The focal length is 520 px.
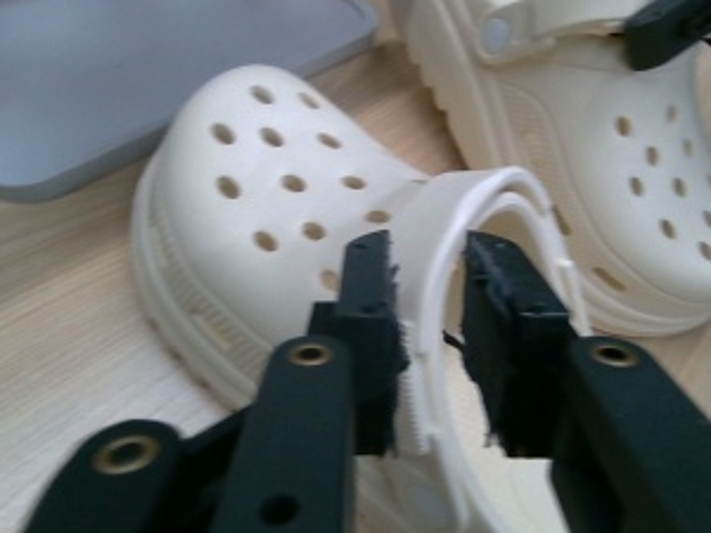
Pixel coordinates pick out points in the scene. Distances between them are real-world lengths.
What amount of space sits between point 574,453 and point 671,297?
0.203 metres

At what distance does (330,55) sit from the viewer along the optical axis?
30.4 centimetres

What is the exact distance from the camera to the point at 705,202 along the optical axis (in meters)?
0.242

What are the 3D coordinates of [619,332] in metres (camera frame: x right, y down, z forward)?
(0.135, 0.034, 0.257)

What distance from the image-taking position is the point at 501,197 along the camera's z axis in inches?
6.00

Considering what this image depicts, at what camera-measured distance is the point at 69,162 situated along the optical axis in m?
0.224

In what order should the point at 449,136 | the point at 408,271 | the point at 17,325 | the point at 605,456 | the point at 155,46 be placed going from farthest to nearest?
the point at 449,136 → the point at 155,46 → the point at 17,325 → the point at 408,271 → the point at 605,456

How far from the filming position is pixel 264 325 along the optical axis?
163 mm

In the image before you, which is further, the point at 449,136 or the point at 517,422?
the point at 449,136

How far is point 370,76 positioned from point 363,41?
0.024m

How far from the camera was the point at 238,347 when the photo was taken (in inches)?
6.80

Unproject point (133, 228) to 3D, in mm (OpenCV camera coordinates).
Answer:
(-85, -15, 202)

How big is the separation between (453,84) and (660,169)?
0.107 metres

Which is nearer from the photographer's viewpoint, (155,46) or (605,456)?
(605,456)

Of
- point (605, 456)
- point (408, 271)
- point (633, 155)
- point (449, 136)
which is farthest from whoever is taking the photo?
point (449, 136)

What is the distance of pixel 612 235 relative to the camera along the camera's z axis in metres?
0.230

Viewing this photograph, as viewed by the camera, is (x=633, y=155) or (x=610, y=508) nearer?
(x=610, y=508)

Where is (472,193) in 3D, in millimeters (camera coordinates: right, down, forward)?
(33, -20, 142)

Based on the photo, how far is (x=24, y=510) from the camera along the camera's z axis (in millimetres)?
170

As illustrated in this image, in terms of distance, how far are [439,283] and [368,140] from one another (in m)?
0.089

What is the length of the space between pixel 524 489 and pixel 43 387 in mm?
181

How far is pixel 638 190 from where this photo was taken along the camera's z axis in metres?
0.229

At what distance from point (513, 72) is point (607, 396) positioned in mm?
206
